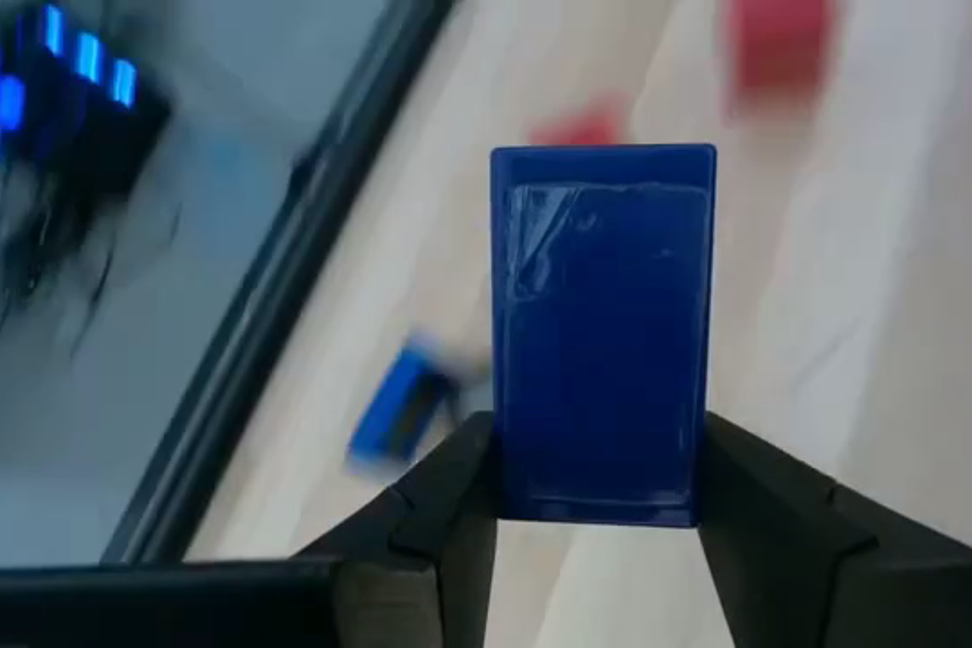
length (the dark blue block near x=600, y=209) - 2.4 inches.
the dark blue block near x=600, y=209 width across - 1.3 inches.
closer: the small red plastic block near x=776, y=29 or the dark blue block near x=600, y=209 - The dark blue block.
